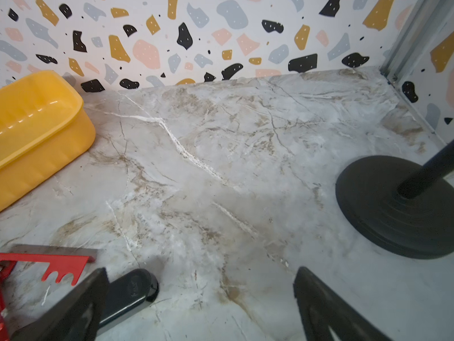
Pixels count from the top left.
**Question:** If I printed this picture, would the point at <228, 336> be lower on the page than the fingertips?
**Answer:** yes

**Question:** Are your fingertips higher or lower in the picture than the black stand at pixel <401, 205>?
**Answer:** lower

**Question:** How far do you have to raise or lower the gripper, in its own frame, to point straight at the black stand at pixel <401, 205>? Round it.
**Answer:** down by 0.03 meters

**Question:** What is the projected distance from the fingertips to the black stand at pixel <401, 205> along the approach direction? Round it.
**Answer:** 0.10 meters

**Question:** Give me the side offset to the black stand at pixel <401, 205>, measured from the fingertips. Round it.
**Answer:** right by 0.21 meters

